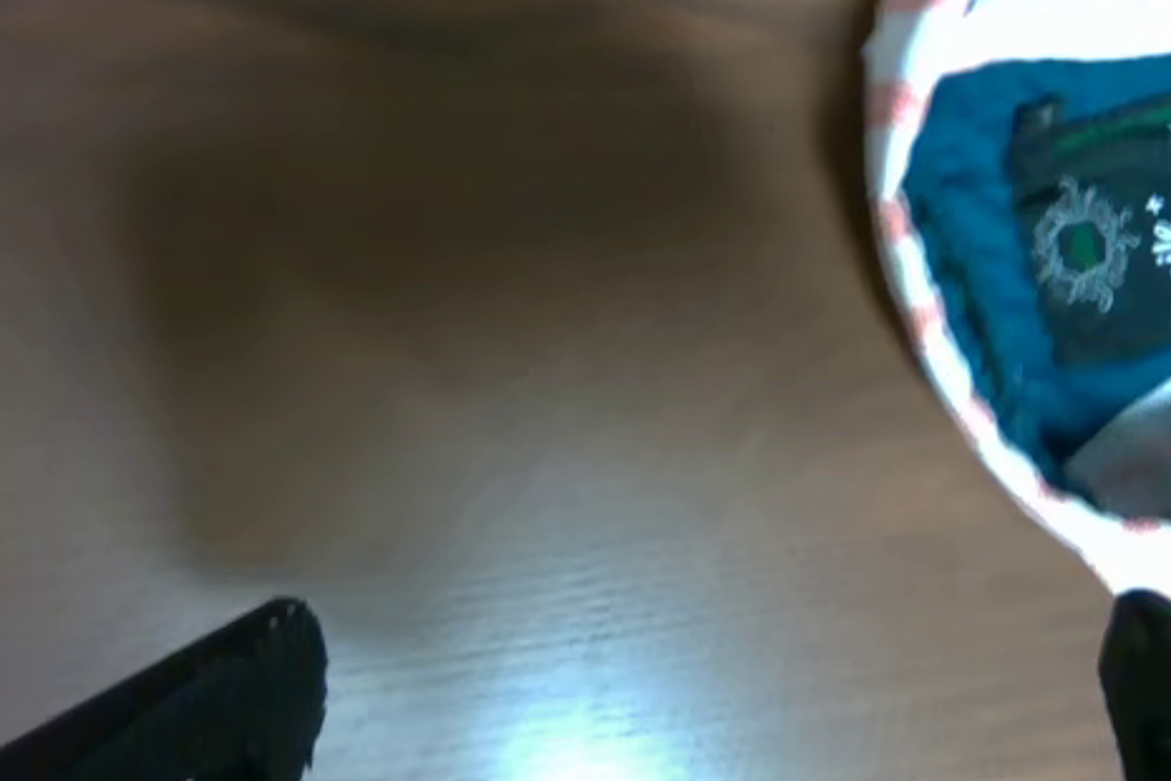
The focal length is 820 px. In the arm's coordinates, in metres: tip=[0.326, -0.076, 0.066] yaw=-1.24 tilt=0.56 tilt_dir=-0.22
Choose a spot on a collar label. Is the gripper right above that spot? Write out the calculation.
Collar label: at (1121, 245)
Going straight down, the gripper lands at: (579, 515)
Offset right in the picture: about 0.128 m
Offset up in the picture: about 0.060 m
Picture right, in the arm's axes = (cos(yaw), sin(yaw)) = (cos(-1.24), sin(-1.24)) = (0.325, -0.946)
Picture up, in the arm's axes = (-sin(yaw), cos(yaw)) = (0.946, 0.325)
Move = offset right * picture right + offset up * picture up = 0.128 * (0.325, -0.946) + 0.060 * (0.946, 0.325) = (0.098, -0.102) m
New position = tip + move = (0.326, -0.076) + (0.098, -0.102) = (0.424, -0.178) m
Length of the move = sqrt(0.098^2 + (-0.102)^2) = 0.141 m
Lined up (within 0.02 m)? 0.141 >= 0.02, so no
